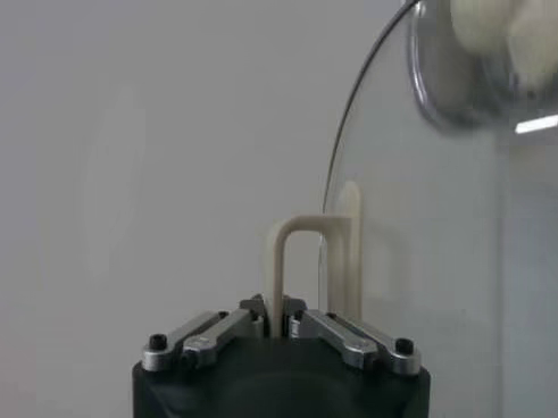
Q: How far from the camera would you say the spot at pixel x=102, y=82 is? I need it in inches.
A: 21.4 in, roughly.
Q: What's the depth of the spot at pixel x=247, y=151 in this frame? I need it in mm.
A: The camera is 547 mm from the spot at pixel x=247, y=151.
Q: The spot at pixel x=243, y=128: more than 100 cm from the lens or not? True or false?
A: False
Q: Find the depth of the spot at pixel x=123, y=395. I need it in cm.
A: That's 52.2 cm.
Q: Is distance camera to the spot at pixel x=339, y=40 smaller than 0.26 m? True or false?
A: False
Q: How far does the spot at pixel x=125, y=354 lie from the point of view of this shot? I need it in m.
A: 0.525 m from the camera.
